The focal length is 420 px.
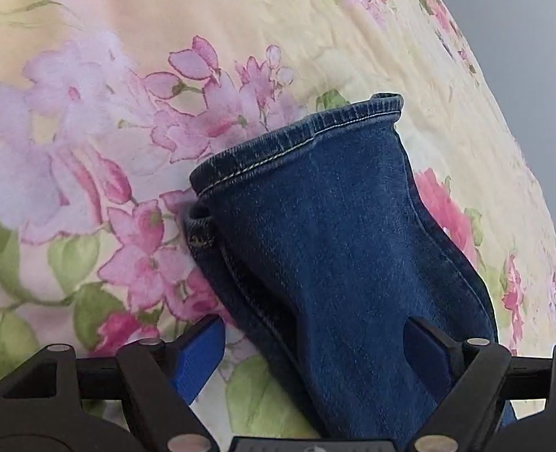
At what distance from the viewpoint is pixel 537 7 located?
153.3 cm

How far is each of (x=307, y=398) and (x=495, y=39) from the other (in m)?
2.120

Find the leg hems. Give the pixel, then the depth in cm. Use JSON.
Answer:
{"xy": [307, 141], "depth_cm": 17.3}

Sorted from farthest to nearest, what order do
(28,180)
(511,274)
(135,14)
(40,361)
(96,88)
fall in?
(511,274) → (135,14) → (96,88) → (28,180) → (40,361)

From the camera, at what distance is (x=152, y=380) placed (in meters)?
0.083

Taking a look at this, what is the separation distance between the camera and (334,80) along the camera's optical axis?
271 millimetres

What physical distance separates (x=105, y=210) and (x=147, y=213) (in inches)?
0.67

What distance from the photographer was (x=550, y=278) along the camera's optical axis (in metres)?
0.709

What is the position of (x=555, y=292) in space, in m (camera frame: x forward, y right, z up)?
(0.718, 0.567, -0.140)

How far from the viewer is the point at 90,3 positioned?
0.459 ft

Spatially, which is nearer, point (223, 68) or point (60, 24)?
point (60, 24)

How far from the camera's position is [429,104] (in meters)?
0.419

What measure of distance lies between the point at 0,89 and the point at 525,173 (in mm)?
1027

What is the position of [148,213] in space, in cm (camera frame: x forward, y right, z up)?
(14.2, -4.5, 0.4)

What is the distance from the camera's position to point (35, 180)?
10.9 cm

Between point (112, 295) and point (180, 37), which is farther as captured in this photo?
point (180, 37)

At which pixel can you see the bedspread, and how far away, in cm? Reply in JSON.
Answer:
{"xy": [59, 73], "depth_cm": 12.4}

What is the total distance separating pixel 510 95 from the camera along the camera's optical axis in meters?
1.790

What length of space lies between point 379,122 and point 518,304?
1.139ft
